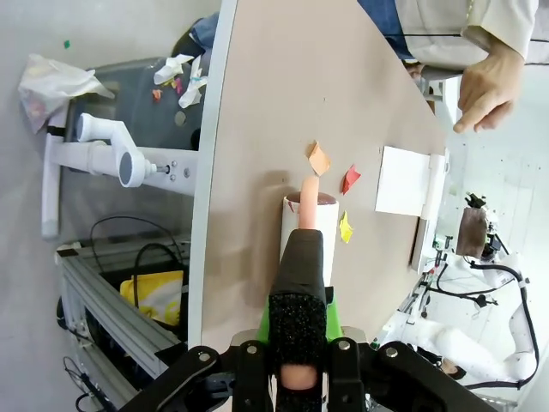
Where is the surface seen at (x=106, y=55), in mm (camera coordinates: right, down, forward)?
(-515, -477, 779)

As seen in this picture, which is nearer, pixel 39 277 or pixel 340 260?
pixel 340 260

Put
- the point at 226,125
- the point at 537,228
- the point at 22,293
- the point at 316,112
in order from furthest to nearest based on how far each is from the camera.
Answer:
the point at 537,228, the point at 22,293, the point at 316,112, the point at 226,125

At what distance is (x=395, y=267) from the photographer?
0.689 metres

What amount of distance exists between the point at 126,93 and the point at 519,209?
3.819m

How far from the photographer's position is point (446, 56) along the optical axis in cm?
62.2

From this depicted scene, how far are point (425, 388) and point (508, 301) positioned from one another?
3806 mm

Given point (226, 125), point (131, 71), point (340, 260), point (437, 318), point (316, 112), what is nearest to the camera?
point (226, 125)

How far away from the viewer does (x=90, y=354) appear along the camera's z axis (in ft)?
2.335

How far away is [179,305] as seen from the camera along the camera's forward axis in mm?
950

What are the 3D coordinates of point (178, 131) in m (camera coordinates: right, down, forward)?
(-0.225, -0.185, 0.695)

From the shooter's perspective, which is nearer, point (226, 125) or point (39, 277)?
point (226, 125)

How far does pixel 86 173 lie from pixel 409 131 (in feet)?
2.917

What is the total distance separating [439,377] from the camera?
76 mm

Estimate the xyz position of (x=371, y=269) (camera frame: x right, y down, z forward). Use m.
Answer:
(0.169, 0.103, 0.518)

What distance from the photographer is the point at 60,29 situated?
24.91 inches

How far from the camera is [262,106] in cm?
21.7

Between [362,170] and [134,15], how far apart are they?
0.919 meters

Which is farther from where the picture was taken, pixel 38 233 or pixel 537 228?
pixel 537 228

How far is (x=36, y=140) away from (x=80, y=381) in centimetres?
75.1

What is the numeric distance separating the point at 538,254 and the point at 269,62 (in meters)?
3.901

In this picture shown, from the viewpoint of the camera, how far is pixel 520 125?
269.8 cm

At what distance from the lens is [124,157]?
305 millimetres
